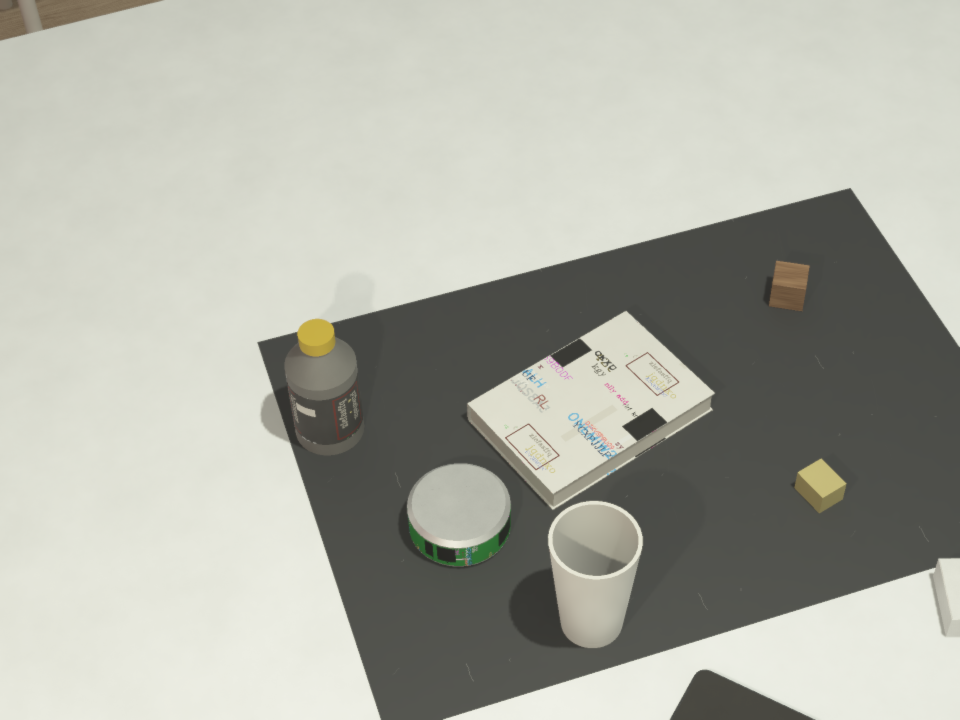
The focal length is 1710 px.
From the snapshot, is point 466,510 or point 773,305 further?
point 773,305

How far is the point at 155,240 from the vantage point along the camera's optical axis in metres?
1.651

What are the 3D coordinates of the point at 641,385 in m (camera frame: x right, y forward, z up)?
(0.141, 1.487, -0.022)

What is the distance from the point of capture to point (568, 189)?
1.682 m

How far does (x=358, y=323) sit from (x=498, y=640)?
361 mm

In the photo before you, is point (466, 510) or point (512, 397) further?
point (512, 397)

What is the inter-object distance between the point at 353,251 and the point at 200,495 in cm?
30.8

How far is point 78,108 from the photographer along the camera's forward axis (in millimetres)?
1779

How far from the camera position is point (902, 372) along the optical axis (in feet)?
4.983

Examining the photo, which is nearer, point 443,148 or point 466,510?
point 466,510

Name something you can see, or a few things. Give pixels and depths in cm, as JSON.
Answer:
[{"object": "block", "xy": [820, 485], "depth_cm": 141.4}, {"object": "can", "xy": [459, 514], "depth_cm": 138.9}]

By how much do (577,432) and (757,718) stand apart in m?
0.294

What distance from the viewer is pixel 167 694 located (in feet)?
4.359

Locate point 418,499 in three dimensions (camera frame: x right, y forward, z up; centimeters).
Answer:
(-5.0, 139.9, -11.4)

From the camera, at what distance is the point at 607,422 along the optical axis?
1461 mm

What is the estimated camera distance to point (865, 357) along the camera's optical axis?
1.531m

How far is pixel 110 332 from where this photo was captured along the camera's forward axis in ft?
5.167

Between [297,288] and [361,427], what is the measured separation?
0.190 m
